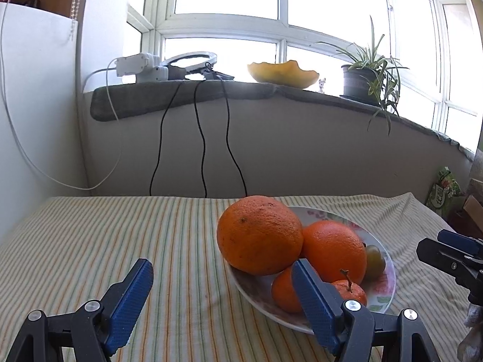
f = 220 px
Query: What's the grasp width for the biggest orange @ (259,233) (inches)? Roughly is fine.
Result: 3 inches
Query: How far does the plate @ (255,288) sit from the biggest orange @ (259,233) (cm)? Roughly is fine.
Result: 5 centimeters
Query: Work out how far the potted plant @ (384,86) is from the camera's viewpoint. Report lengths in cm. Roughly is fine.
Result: 36 centimeters
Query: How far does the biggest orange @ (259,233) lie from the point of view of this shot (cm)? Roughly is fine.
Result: 15 centimeters
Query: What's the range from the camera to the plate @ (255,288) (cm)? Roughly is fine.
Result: 17 centimeters
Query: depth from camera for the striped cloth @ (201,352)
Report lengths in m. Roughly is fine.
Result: 0.14 meters
